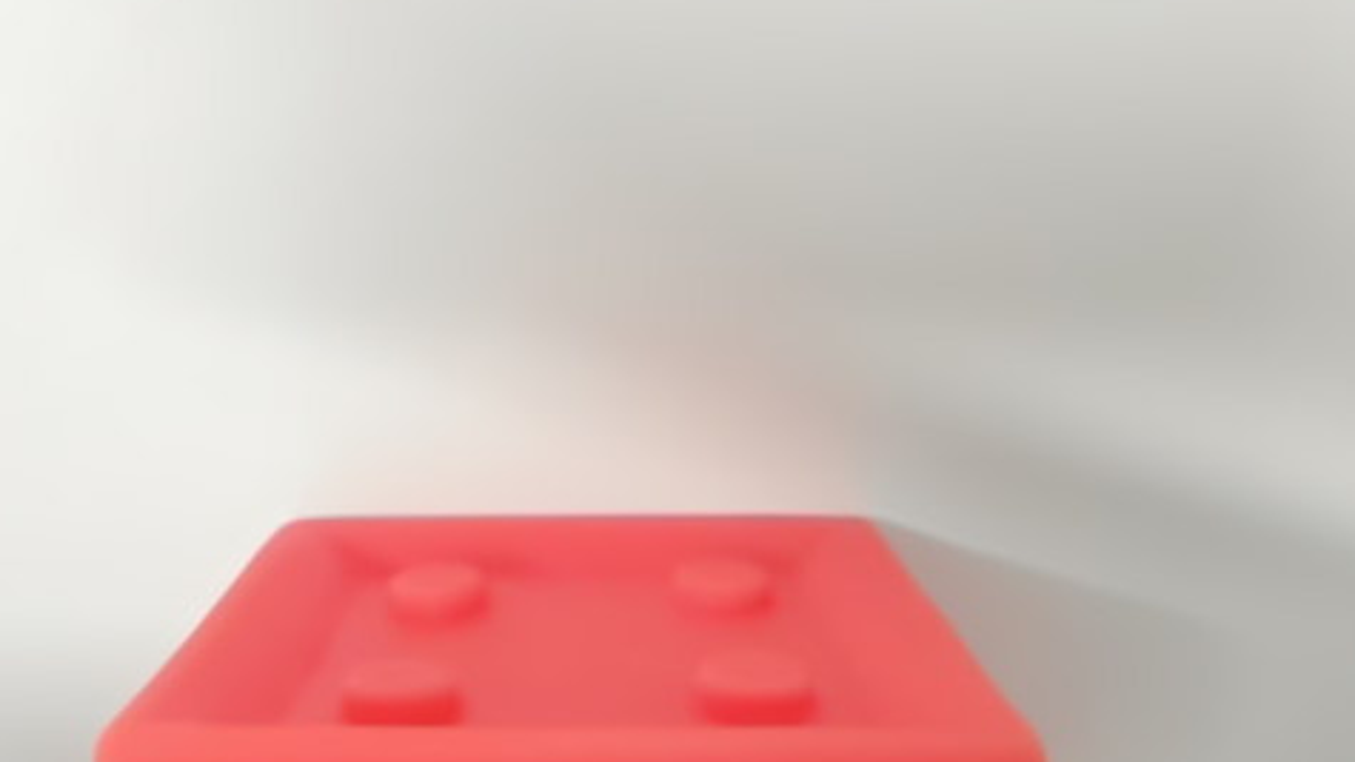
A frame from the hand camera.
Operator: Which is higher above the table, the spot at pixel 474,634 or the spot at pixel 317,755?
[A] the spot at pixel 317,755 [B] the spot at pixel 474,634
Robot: A
